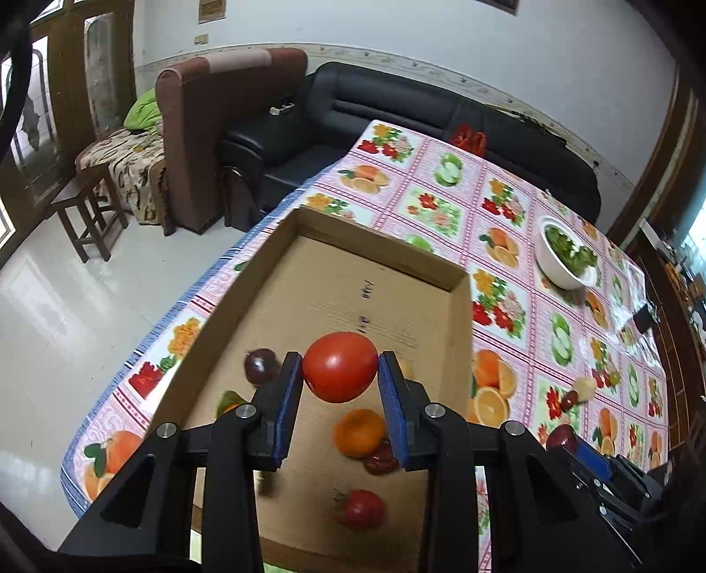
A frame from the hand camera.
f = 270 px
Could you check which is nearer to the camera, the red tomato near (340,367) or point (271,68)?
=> red tomato near (340,367)
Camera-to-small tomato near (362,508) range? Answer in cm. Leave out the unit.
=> 13.0
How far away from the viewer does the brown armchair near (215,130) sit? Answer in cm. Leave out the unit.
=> 101.1
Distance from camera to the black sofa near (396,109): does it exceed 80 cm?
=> Yes
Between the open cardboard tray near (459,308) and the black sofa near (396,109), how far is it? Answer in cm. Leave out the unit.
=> 133.1
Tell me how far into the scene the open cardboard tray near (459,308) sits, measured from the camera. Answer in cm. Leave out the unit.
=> 26.1
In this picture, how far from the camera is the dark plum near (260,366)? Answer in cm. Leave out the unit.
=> 18.5
